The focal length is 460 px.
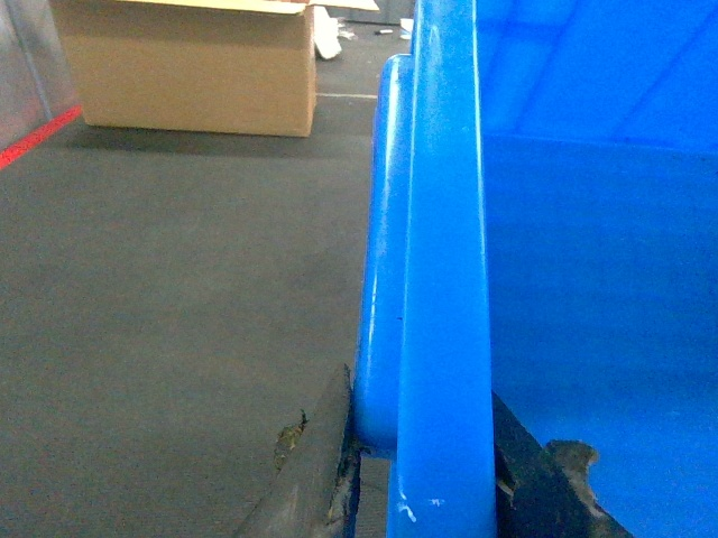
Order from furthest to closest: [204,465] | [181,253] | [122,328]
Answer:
[181,253] → [122,328] → [204,465]

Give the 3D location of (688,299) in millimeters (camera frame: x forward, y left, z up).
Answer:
(264, -185, -12)

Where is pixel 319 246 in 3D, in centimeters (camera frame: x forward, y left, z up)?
(66.1, 7.5, 4.8)

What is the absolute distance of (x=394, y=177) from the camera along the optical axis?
96mm

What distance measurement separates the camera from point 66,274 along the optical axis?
55.4 centimetres

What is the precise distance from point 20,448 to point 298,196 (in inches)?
20.52

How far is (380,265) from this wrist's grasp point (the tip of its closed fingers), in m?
0.03

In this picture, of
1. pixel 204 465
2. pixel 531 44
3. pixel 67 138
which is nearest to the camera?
pixel 531 44

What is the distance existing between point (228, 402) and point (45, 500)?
0.484ft

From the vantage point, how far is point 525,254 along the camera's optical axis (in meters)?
0.27

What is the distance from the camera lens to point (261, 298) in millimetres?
553

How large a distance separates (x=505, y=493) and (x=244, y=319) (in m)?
0.47

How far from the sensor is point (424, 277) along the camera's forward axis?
0.252 feet

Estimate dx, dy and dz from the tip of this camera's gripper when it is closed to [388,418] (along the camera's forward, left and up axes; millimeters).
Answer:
(-24, 6, -1)

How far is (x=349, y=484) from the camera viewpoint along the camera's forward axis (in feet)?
0.23

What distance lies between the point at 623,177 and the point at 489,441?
0.28m

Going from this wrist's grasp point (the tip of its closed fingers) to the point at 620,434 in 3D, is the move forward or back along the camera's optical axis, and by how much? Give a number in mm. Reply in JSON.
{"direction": "forward", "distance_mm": 129}

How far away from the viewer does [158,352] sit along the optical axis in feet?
1.53

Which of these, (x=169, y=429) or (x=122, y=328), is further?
(x=122, y=328)

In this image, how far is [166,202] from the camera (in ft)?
2.35

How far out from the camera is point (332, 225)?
0.71m

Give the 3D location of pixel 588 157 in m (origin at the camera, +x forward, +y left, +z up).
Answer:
(0.294, -0.141, 0.079)

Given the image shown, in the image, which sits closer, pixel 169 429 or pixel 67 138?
pixel 169 429

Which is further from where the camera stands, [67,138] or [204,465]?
[67,138]

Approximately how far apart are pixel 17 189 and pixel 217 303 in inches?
17.50

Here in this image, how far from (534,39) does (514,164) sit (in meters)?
0.08

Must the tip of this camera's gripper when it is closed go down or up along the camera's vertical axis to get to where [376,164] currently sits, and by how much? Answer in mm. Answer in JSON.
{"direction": "up", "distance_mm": 48}
